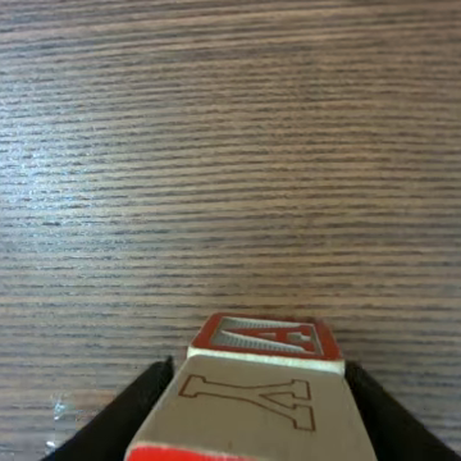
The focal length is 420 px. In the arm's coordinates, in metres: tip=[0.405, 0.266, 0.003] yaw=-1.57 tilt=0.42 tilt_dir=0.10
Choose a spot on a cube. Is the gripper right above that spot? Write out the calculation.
Cube: at (263, 338)
Where the gripper would land: (257, 361)
Offset right in the image ≈ 0.002 m
Offset up in the image ≈ 0.013 m
Image right, in the arm's axes = (cos(yaw), sin(yaw)) = (cos(-1.57), sin(-1.57)) = (0.001, -1.000)
Image up, in the arm's axes = (-sin(yaw), cos(yaw)) = (1.000, 0.001)
Move = offset right · image right + offset up · image up = 0.002 · (0.001, -1.000) + 0.013 · (1.000, 0.001) = (0.013, -0.002) m
Target = tip + move = (0.405, 0.266) + (0.013, -0.002) = (0.418, 0.264) m
Distance to move = √(0.013² + (-0.002)²) = 0.013 m
Lined up (within 0.02 m)? 0.013 < 0.02, so yes
